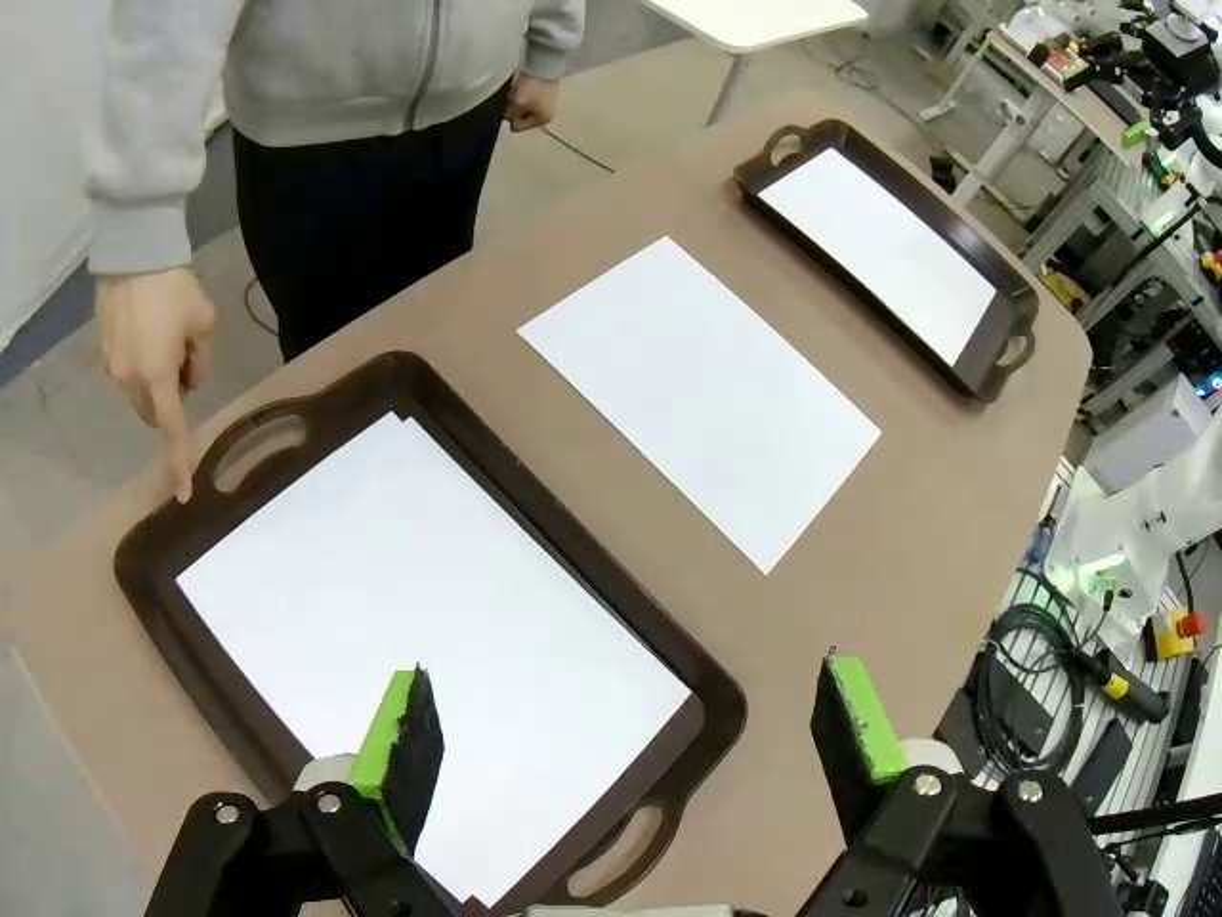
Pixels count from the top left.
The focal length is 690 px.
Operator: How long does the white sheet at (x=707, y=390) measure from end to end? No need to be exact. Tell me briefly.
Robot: Somewhere around 29 centimetres.
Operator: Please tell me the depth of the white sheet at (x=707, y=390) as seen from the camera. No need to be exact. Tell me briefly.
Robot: Approximately 61 centimetres.
